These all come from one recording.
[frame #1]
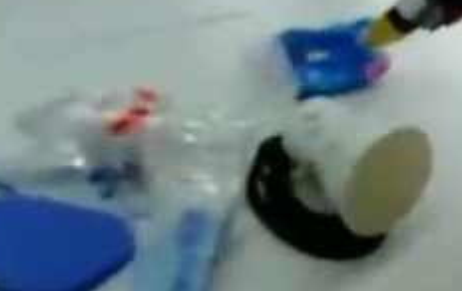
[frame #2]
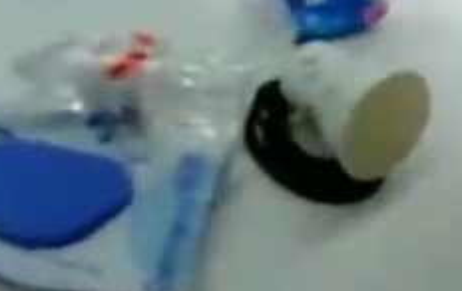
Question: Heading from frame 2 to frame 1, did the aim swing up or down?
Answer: Up

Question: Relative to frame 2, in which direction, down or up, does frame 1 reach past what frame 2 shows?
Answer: Up

